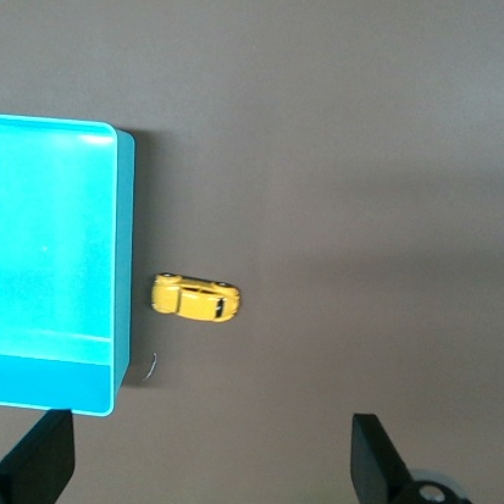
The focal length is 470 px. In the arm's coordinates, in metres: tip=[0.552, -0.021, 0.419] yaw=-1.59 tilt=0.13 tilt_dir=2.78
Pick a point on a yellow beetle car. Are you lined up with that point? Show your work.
Yellow beetle car: at (192, 298)
Spot straight below the gripper: (249, 239)
Error right in the picture ≈ -0.068 m
Error up in the picture ≈ -0.063 m
Picture right, in the arm's axes = (cos(yaw), sin(yaw)) = (cos(-1.59), sin(-1.59)) = (-0.019, -1.000)
Picture up, in the arm's axes = (-sin(yaw), cos(yaw)) = (1.000, -0.019)
Move = error right · picture right + error up · picture up = -0.068 · (-0.019, -1.000) + (-0.063) · (1.000, -0.019) = (-0.062, 0.069) m
Goal = tip + move = (0.552, -0.021) + (-0.062, 0.069) = (0.490, 0.048) m
Length of the move = √((-0.062)² + 0.069²) = 0.093 m
Lined up (within 0.02 m)? 0.093 ≥ 0.02, so no
